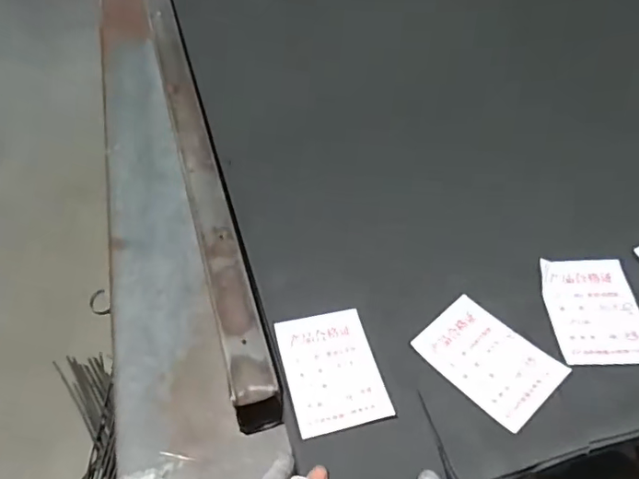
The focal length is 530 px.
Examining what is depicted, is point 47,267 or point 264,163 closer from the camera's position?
point 264,163

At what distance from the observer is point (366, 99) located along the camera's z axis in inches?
33.84

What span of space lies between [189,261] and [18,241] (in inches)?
44.81

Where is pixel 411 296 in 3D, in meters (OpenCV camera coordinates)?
(0.134, 0.087, 0.821)

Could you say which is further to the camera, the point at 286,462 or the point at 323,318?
the point at 323,318

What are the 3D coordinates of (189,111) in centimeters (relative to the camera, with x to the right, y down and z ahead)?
(-15.4, -14.8, 62.2)

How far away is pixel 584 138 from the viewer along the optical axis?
0.763 meters

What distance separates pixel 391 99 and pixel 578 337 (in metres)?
0.498

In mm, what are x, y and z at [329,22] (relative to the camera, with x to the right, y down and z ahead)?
(9, -321, 833)

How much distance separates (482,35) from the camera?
0.832m

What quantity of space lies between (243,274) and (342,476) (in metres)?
0.194

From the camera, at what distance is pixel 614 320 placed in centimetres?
48.8

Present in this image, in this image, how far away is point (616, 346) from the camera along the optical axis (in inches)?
18.56

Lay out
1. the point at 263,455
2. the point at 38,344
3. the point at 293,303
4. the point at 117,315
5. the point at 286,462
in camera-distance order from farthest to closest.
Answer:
1. the point at 38,344
2. the point at 293,303
3. the point at 117,315
4. the point at 263,455
5. the point at 286,462

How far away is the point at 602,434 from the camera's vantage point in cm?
43.4

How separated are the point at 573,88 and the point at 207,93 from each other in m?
0.495

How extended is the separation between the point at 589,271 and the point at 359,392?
24.5cm

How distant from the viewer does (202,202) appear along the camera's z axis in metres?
0.549

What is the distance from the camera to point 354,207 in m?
0.856

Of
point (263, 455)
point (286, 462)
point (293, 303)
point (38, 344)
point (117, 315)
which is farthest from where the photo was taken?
point (38, 344)

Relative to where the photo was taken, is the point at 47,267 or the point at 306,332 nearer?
the point at 306,332

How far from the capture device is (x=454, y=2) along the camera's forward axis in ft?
2.732

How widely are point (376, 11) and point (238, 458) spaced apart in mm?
669
